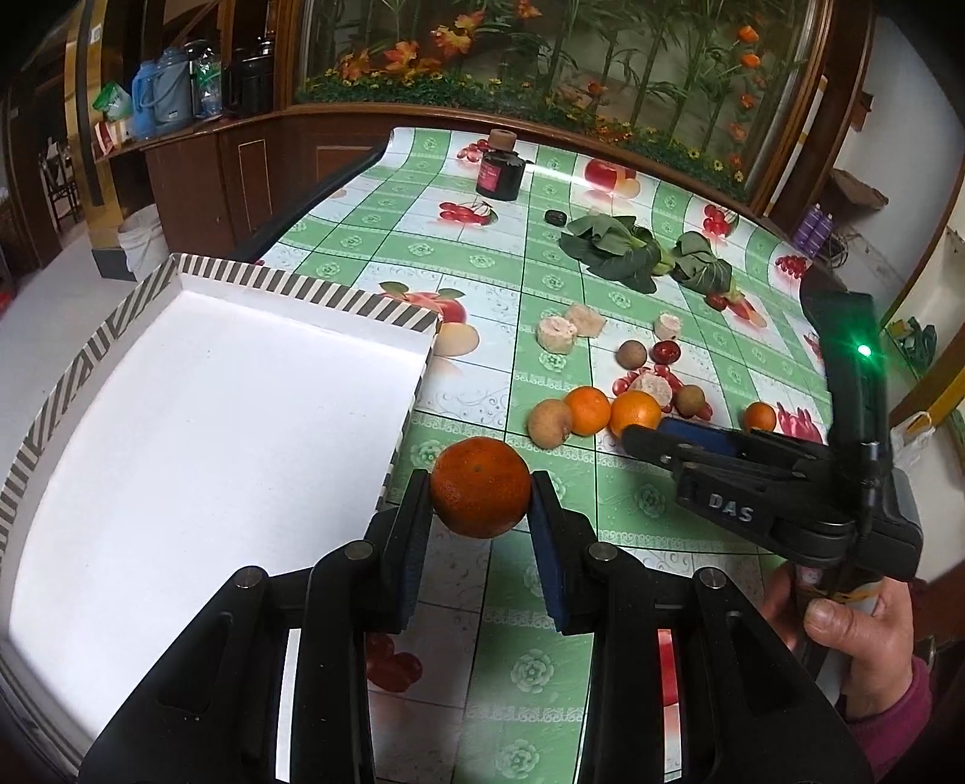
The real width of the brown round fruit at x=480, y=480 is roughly 0.031 m.
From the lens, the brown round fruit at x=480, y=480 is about 0.107 m away.
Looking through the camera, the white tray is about 0.174 m away.
